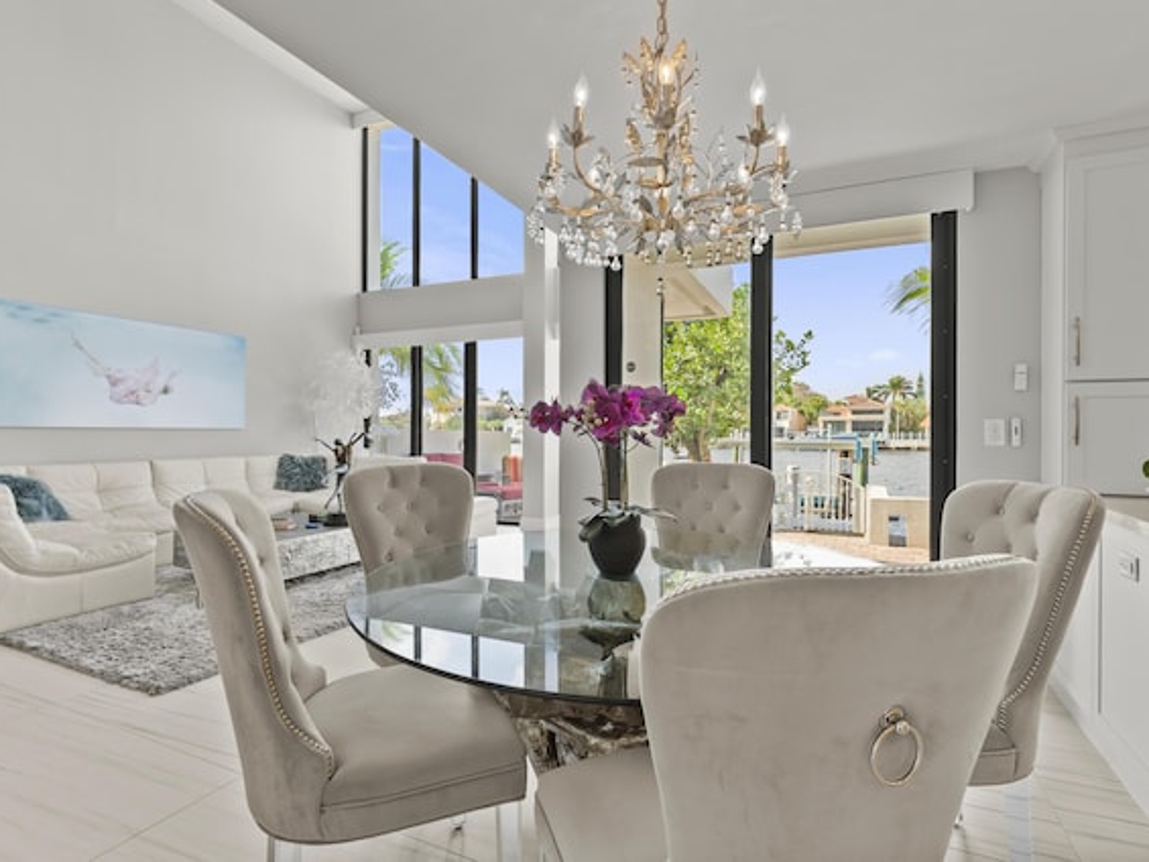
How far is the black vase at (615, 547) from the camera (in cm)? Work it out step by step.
Edge pixels: (624, 516), (624, 580)
True size ≈ 17.0 cm
Apparent size = 580 − 516 = 64 px
Focal length ≈ 640 px
Distance = focal length × true size ÷ apparent size = 640 × 17.0 ÷ 64 = 170.0 cm
